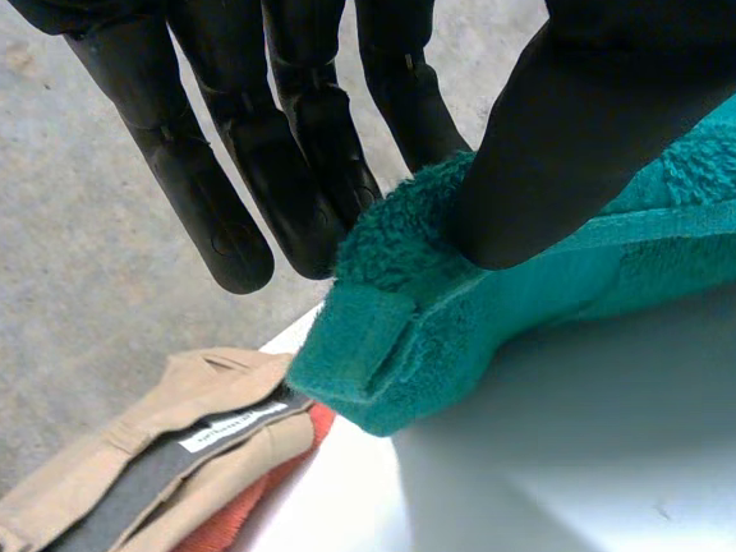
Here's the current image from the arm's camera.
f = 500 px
[INFO] farther from viewpoint the point at 667,486 vs the point at 139,235: point at 139,235
[INFO] estimated depth of the point at 398,534 (m): 0.236
[INFO] the point at 212,355 z-depth (m): 0.482
[INFO] sensor-to-point at 626,547 distance (m): 0.171
